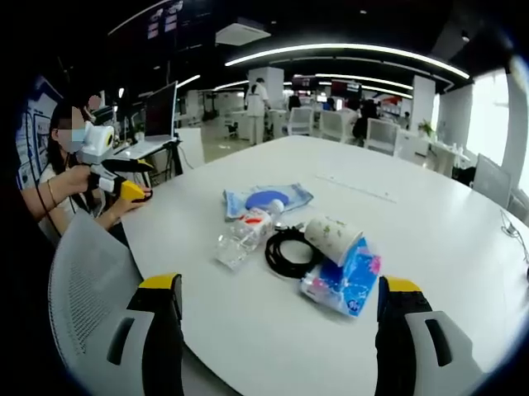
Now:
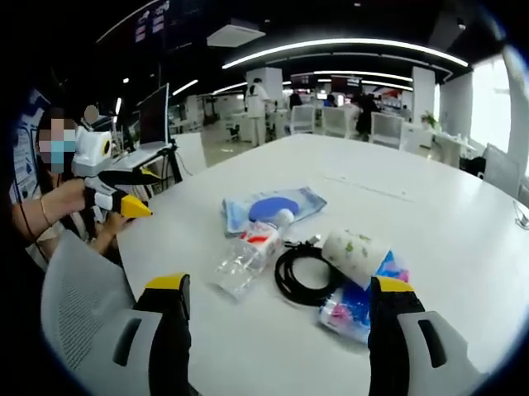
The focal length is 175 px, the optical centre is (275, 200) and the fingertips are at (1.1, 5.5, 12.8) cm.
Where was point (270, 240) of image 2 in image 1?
[263, 223]
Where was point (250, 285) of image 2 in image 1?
[244, 258]
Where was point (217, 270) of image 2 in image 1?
[216, 246]
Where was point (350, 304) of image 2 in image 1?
[327, 278]
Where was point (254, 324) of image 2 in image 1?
[246, 291]
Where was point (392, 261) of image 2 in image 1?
[365, 246]
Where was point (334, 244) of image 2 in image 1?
[314, 227]
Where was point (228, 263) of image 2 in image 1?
[226, 241]
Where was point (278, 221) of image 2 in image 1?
[270, 209]
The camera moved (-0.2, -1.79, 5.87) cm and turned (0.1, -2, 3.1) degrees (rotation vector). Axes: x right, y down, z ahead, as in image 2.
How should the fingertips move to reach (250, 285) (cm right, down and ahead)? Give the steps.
Same point in image 1: (244, 258)
Lens distortion: too large to triangulate
Estimated depth ≈ 24.1 cm
Right of the camera ≈ -3.9 cm
Down from the camera ≈ 12.8 cm
From the fingertips = (right, down, depth) − fingertips = (-3.9, 12.8, 24.1) − (1.1, 5.5, 12.8) = (-5.0, 7.3, 11.3) cm
Would the fingertips close on that exact spot? no
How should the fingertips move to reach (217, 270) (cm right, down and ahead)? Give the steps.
Same point in image 1: (216, 246)
Lens distortion: too large to triangulate
Estimated depth ≈ 25.5 cm
Right of the camera ≈ -9.3 cm
Down from the camera ≈ 11.2 cm
From the fingertips = (right, down, depth) − fingertips = (-9.3, 11.2, 25.5) − (1.1, 5.5, 12.8) = (-10.4, 5.7, 12.7) cm
Would the fingertips close on that exact spot? no
